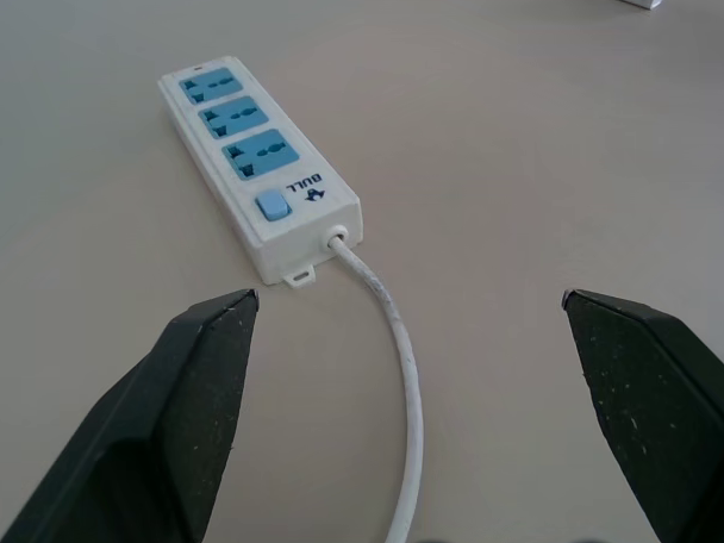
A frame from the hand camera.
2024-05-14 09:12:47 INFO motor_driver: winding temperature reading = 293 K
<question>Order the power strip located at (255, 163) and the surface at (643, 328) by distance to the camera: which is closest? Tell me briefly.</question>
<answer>Going with the surface at (643, 328).</answer>
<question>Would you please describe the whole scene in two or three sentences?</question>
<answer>A white power strip with three blue socket panels and a blue switch lies on a plain, light greyish-beige surface, with its white cable running toward the bottom of the photo. Two dark gripper fingers reach in from the lower left and right, standing open. A small part of another white object shows at the top right edge.</answer>
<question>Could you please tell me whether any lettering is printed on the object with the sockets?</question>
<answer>Yes, there is.</answer>
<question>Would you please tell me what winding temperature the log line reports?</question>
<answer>293 K</answer>
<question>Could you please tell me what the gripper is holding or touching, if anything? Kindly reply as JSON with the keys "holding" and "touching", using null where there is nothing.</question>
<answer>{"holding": null, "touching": null}</answer>
